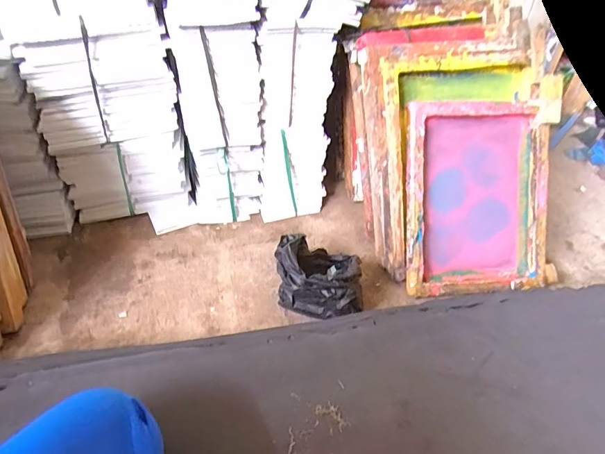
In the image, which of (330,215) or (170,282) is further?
(330,215)

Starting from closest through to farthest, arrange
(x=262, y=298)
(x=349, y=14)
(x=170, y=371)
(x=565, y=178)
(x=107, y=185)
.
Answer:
1. (x=170, y=371)
2. (x=349, y=14)
3. (x=262, y=298)
4. (x=107, y=185)
5. (x=565, y=178)

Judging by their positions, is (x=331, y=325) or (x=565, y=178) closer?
(x=331, y=325)

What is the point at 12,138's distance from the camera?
0.798 m

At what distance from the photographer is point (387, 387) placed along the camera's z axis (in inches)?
24.50

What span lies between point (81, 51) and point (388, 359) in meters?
0.752

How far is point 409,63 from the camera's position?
74.7 cm

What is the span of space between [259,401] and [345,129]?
0.662 meters

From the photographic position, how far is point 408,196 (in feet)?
2.656

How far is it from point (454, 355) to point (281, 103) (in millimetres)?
576

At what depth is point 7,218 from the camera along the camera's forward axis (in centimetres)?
77.1

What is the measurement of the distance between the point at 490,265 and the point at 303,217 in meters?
0.440

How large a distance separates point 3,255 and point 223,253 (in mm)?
410

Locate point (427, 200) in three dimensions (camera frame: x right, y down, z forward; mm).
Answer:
(251, -52, 812)

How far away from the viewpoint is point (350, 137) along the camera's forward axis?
3.280ft

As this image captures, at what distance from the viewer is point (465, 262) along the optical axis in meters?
0.863

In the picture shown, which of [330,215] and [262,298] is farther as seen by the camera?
[330,215]

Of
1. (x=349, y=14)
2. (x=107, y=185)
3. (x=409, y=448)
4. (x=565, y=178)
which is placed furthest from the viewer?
(x=565, y=178)

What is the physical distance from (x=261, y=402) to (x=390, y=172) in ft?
1.572

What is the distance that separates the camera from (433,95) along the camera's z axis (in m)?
0.820

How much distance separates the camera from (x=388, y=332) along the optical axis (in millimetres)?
680

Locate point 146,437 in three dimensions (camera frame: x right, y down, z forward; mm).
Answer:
(-174, 236, 453)

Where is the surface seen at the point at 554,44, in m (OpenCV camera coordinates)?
(0.806, -0.586, 1.298)
